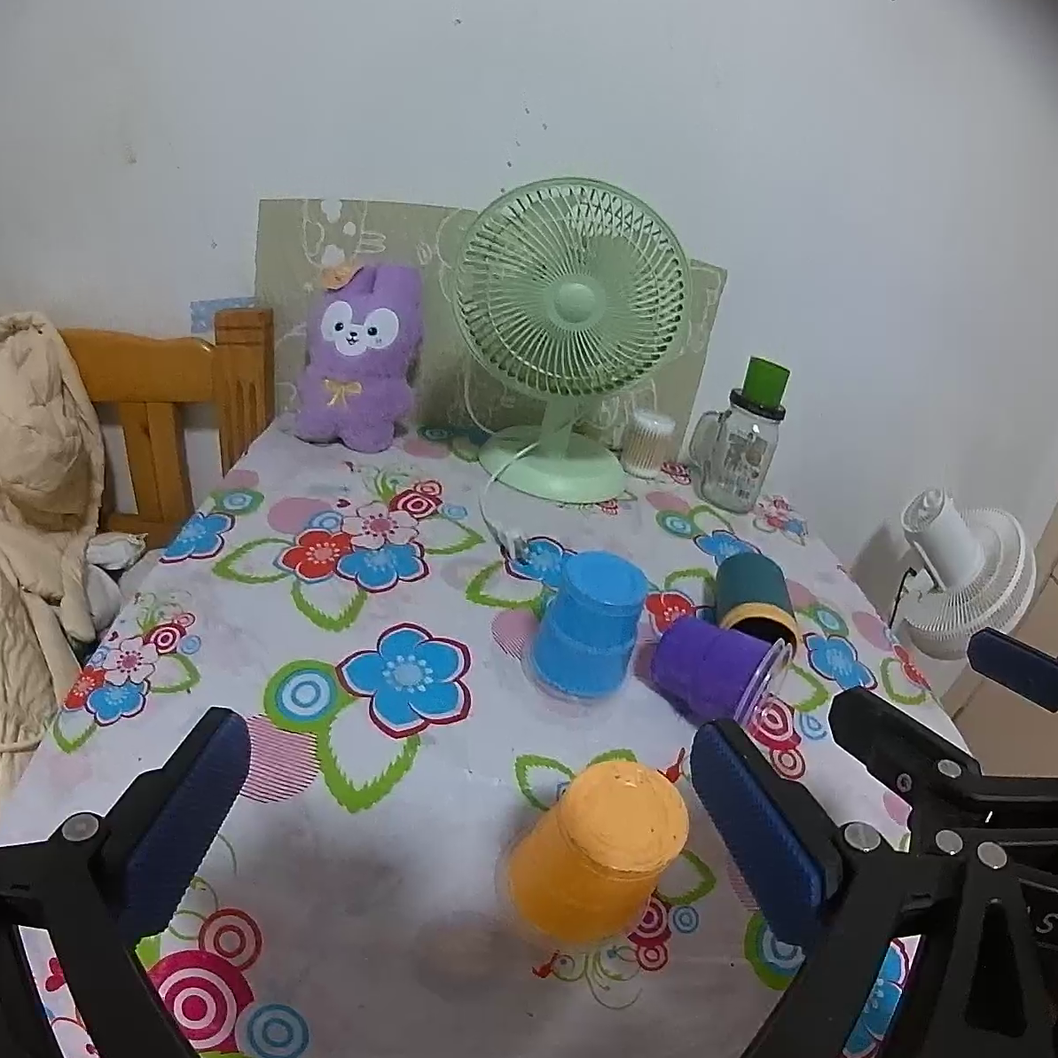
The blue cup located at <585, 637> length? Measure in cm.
9.2 centimeters
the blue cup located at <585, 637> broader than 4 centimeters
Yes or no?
yes
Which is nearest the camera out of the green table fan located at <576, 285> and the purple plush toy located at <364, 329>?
the green table fan
